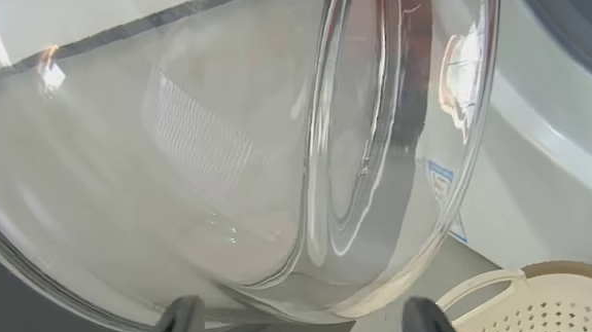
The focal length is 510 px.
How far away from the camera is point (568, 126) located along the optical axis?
1.308ft

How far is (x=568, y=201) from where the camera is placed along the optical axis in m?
0.427

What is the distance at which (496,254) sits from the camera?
56.7cm

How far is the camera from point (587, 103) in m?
0.375
